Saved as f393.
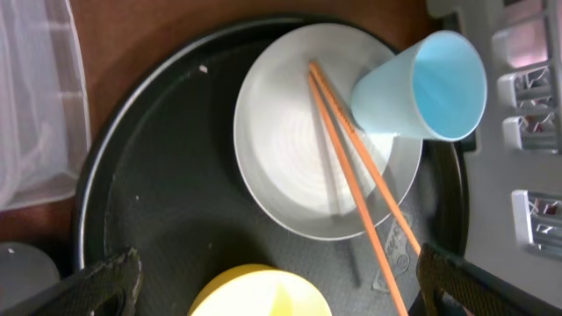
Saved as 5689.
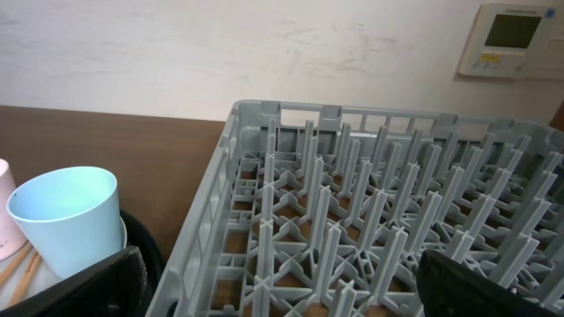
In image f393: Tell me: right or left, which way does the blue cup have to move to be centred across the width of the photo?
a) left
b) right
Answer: a)
